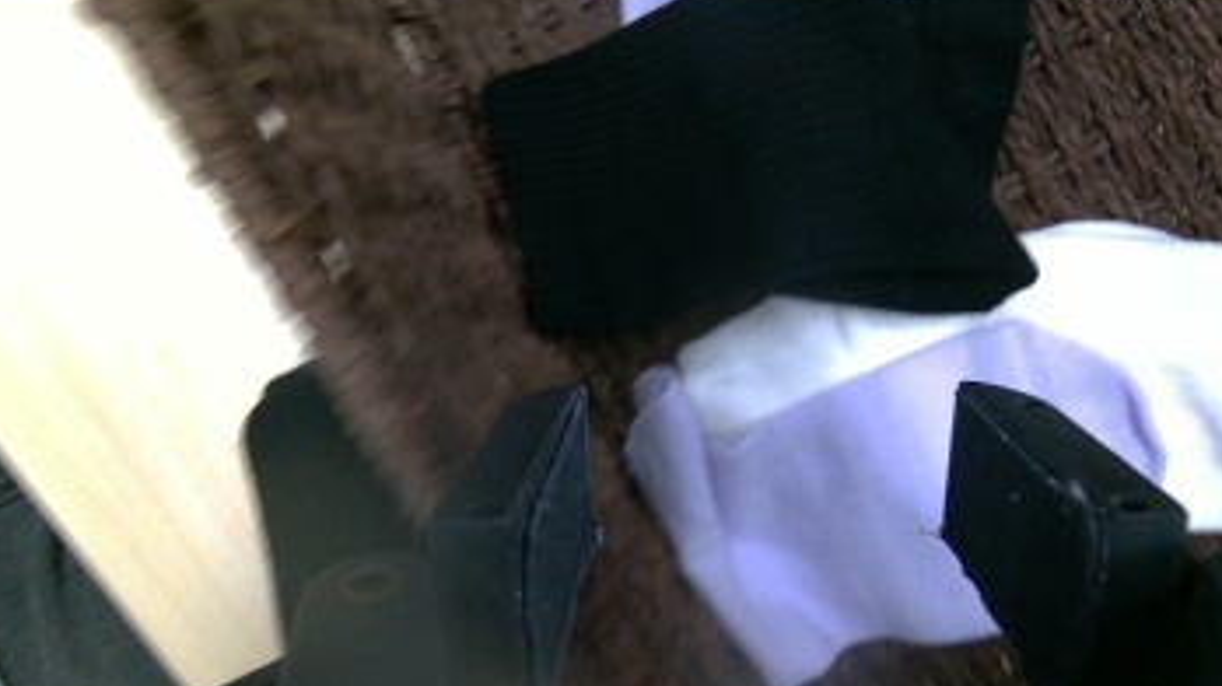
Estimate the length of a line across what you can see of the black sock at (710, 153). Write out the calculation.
Physical span ~ 12.8 cm
Opposite edges: (496, 168), (1002, 134)
Span in pixels = sqrt((1002 - 496)**2 + (168 - 134)**2) = 507 px
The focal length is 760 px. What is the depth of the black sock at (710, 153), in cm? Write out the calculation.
Depth = focal length * physical span / span in pixels = 760 * 12.8 / 507 = 19.2 cm
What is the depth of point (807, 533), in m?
0.212
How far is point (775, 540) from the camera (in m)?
0.213
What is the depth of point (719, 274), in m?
0.187
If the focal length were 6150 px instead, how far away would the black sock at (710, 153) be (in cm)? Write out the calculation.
Depth = focal length * physical span / span in pixels = 6150 * 12.8 / 507 = 155.3 cm
